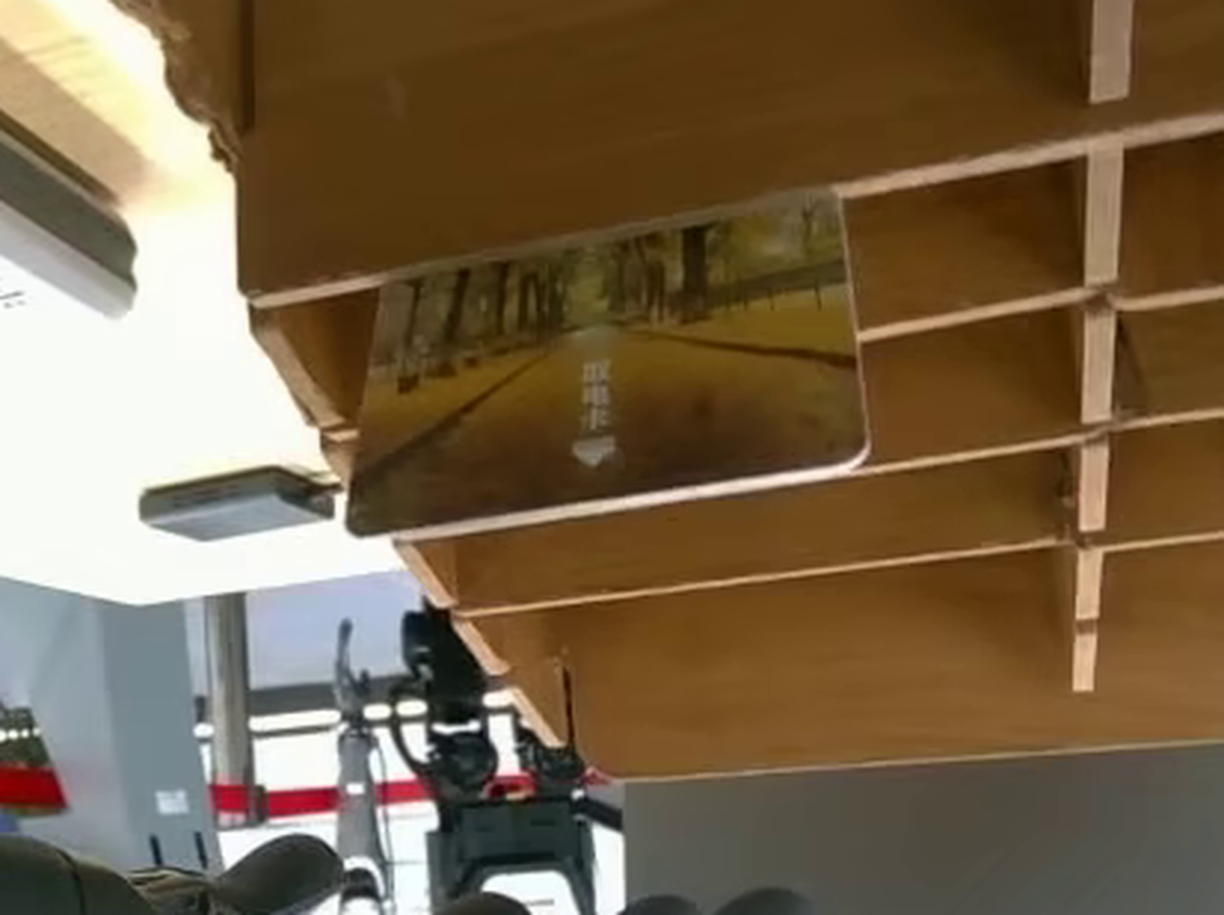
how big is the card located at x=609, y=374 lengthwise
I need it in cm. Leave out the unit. 5.3
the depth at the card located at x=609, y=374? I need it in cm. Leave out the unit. 13.5
